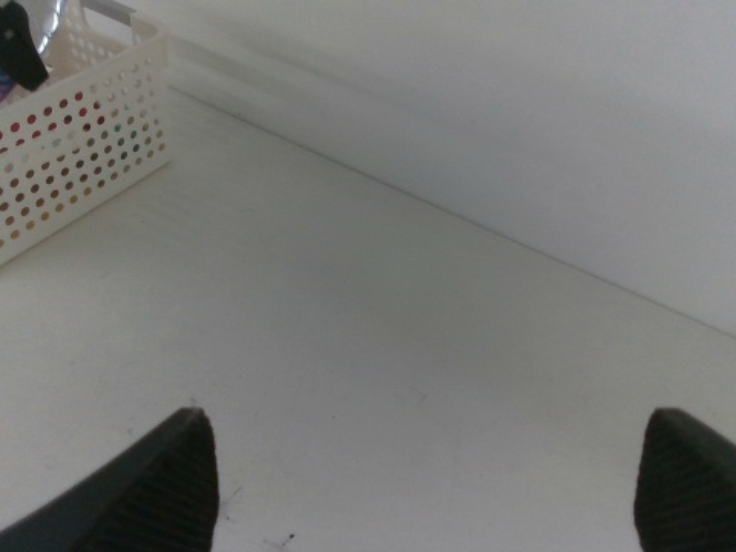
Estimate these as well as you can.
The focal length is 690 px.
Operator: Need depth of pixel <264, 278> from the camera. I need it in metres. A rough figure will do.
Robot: 0.63 m
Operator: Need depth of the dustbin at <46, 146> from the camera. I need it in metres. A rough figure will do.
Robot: 0.59 m
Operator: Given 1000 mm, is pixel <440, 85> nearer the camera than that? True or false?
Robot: true
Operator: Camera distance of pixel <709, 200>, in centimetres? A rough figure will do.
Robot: 55 cm
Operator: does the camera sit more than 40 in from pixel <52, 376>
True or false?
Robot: false
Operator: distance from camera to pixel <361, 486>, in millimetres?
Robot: 490 mm
